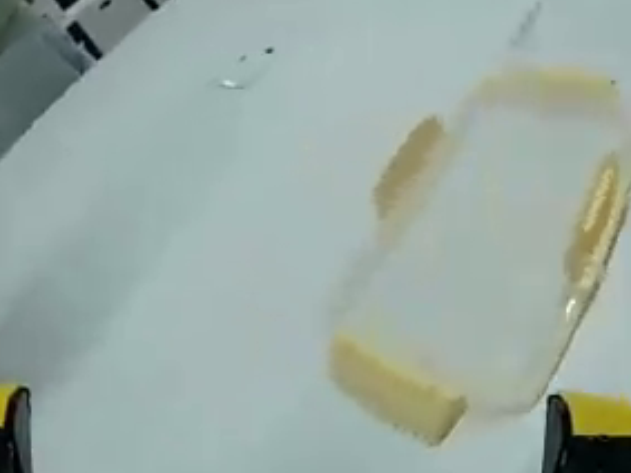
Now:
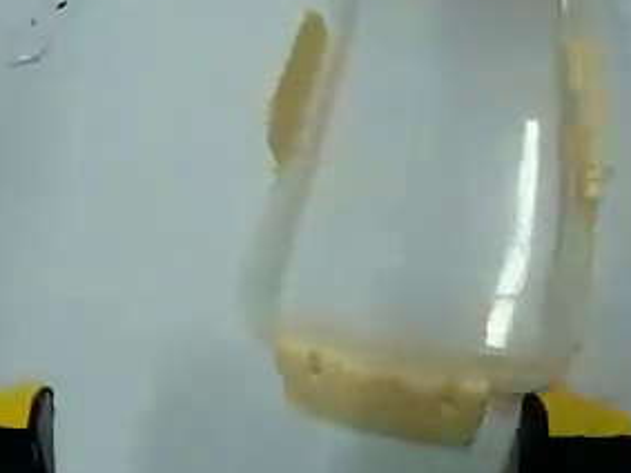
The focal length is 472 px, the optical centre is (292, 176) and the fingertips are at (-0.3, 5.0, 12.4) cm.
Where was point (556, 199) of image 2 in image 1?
[562, 285]
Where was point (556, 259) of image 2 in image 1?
[550, 331]
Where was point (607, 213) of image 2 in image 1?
[598, 306]
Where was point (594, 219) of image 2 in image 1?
[585, 306]
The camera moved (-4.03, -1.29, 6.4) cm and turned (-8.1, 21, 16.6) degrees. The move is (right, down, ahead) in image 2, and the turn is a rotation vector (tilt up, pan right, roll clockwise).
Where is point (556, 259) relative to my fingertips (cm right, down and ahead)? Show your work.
In image 1: (550, 331)
Lens distortion: large, but it has little effect on this depth
Corrected for the turn = (550, 331) rotated by (8.1, -21, -16.6) degrees = (372, 201)
Parallax in x = 372 − 556 = -184 px
Pixels from centre = 372 − 292 = 80 px
Depth = (focal length × move right − pixels from centre × move ahead) ÷ parallax = (472 × (-4.03) − 80 × 6.4) ÷ (-184) = (-1902.16 − 512) ÷ (-184) = -2414.16 ÷ (-184) = 13.1 cm
Right of the camera ≈ 8.3 cm
Down from the camera ≈ 2.6 cm
Offset = (right, down, depth) − fingertips = (8.3, 2.6, 13.1) − (-0.3, 5.0, 12.4) = (8.6, -2.4, 0.7) cm
Between the fingers? no
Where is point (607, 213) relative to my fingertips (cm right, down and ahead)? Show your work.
In image 1: (598, 306)
Lens distortion: large, but it has little effect on this depth
Corrected for the turn = (598, 306) rotated by (8.1, -21, -16.6) degrees = (402, 168)
Parallax in x = 402 − 607 = -205 px
Pixels from centre = 402 − 292 = 110 px
Depth = (focal length × move right − pixels from centre × move ahead) ÷ parallax = (472 × (-4.03) − 110 × 6.4) ÷ (-205) = (-1902.16 − 704) ÷ (-205) = -2606.16 ÷ (-205) = 12.7 cm
Right of the camera ≈ 10.1 cm
Down from the camera ≈ 1.2 cm
Offset = (right, down, depth) − fingertips = (10.1, 1.2, 12.7) − (-0.3, 5.0, 12.4) = (10.4, -3.8, 0.3) cm
Between the fingers? no
